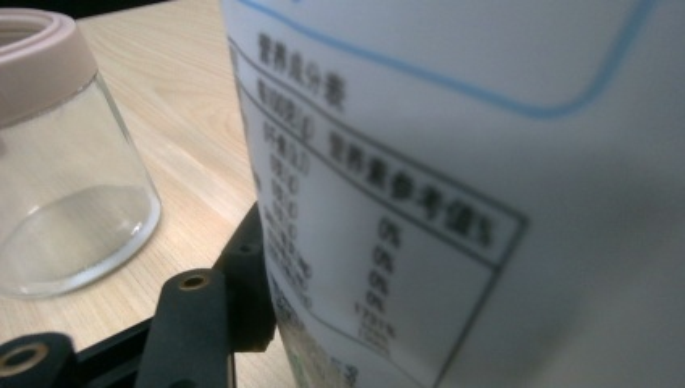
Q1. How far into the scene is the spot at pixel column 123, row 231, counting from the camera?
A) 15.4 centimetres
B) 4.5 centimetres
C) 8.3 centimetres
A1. A)

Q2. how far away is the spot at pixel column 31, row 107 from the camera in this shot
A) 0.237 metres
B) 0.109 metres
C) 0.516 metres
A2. B)

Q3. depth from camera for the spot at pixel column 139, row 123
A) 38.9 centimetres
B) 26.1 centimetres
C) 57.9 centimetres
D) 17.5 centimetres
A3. B)

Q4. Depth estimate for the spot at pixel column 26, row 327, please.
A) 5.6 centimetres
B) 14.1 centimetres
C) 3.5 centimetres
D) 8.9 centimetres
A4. B)

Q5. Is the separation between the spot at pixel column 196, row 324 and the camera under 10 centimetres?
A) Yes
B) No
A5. A)

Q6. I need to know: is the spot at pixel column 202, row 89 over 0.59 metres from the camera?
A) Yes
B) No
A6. B)

